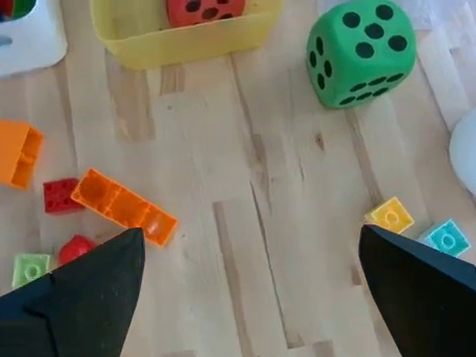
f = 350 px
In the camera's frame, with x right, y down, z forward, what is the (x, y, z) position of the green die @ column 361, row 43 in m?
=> (0.120, -0.129, 0.307)
